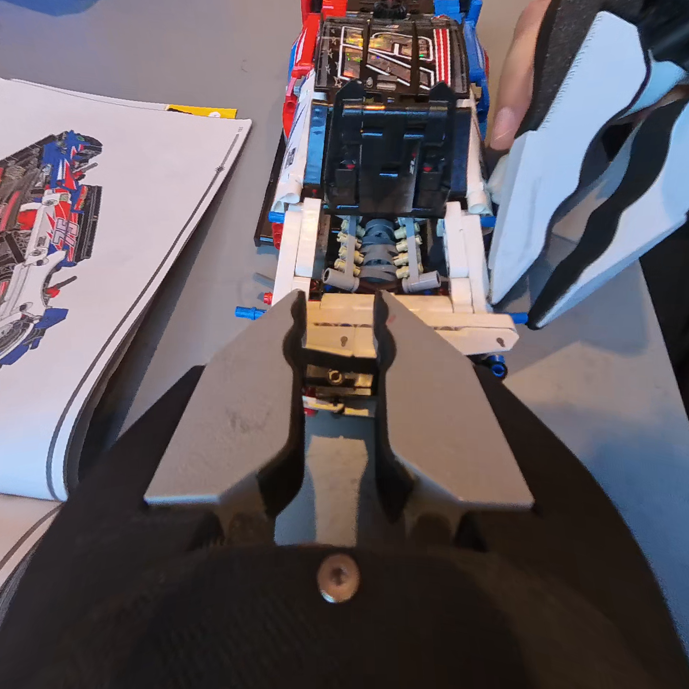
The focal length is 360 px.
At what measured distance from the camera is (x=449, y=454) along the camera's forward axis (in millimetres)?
73

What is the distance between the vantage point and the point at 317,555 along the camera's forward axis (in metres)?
0.054

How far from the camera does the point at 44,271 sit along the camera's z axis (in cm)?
19.4

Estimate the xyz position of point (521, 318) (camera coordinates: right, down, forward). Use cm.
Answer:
(7.4, -1.2, 15.1)

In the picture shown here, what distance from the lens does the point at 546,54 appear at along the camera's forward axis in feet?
0.388

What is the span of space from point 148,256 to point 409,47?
0.173 meters

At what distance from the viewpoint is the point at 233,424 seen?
0.258 feet

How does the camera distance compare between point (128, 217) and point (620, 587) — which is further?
point (128, 217)

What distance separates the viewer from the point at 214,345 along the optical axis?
0.190 meters

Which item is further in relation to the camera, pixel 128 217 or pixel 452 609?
pixel 128 217

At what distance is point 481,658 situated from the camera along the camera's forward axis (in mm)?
45

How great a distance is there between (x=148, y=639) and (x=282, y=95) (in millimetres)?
312

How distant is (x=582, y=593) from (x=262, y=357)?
0.079m

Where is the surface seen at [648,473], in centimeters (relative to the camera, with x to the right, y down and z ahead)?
(14.0, 5.9, 16.8)

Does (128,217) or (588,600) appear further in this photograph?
(128,217)

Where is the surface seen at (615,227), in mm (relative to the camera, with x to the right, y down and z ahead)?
(101, -44, 132)

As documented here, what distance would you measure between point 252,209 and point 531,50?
0.530 ft

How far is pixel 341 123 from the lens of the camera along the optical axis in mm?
133

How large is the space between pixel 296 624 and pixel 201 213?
0.212 m

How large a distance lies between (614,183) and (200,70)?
29.9cm

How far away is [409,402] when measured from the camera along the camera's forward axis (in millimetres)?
84
